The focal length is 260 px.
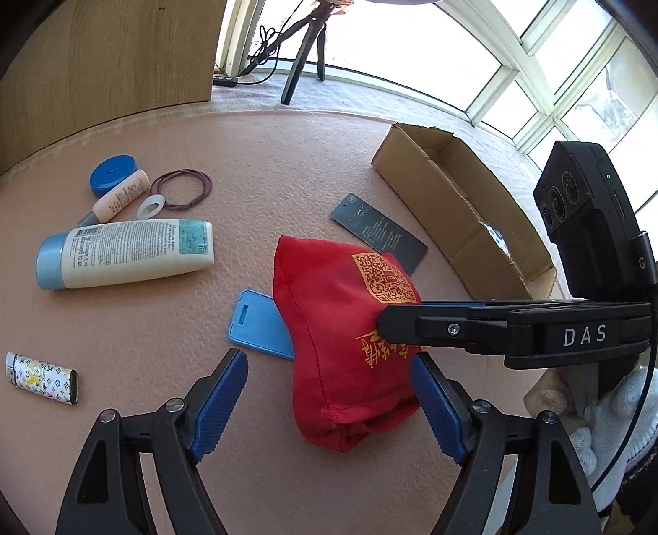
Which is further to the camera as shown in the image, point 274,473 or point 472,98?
point 472,98

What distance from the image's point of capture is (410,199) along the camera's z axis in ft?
0.89

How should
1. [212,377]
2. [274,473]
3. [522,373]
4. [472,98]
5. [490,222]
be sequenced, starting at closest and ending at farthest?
[212,377] → [274,473] → [522,373] → [490,222] → [472,98]

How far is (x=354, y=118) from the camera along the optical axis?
0.37 meters

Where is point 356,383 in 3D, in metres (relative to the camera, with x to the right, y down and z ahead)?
(0.013, 0.056, 0.115)

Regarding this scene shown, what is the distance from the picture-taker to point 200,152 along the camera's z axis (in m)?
0.22

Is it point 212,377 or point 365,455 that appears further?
point 365,455

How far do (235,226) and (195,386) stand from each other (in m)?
0.14

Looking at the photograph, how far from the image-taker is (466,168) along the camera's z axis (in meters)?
0.35

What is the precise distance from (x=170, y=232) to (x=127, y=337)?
0.07 meters

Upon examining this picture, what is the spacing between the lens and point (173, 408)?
2.50 inches

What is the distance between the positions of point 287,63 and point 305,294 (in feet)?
1.70

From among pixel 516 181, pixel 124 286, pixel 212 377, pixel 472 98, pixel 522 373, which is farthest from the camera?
pixel 472 98

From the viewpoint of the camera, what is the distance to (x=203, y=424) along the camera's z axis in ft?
0.20

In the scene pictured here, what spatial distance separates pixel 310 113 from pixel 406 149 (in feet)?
0.56

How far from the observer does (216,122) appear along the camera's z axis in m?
0.26

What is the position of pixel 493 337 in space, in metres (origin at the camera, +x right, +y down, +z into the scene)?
(0.062, 0.026, 0.080)

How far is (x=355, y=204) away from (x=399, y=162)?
78 mm

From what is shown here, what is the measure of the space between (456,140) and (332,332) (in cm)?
37.8

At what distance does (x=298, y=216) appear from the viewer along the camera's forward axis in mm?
218

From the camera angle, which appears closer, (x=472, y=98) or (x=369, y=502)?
(x=369, y=502)

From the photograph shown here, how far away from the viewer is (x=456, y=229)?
23.6 cm

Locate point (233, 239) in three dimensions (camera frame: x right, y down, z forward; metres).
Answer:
(-0.072, -0.021, 0.185)
